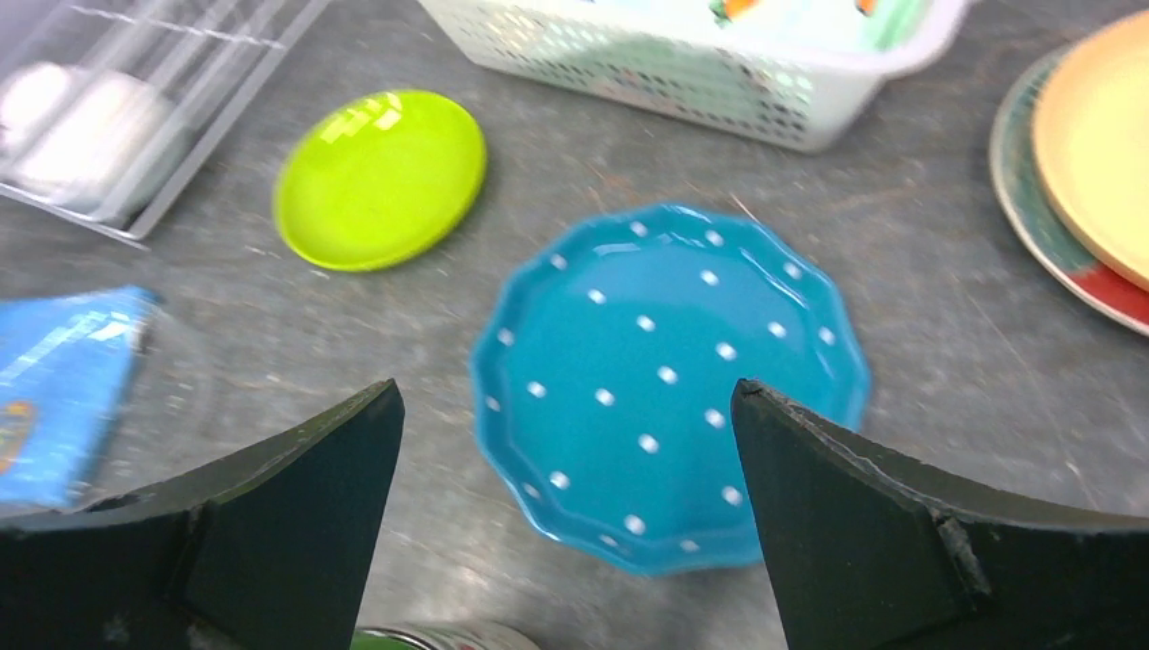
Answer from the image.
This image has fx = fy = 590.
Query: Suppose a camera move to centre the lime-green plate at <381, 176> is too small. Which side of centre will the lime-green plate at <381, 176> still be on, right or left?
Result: Left.
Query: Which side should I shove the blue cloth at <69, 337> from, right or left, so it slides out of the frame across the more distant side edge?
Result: Left.
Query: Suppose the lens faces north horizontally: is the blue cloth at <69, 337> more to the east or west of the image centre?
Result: West.
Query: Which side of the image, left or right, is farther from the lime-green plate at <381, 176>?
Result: Right.
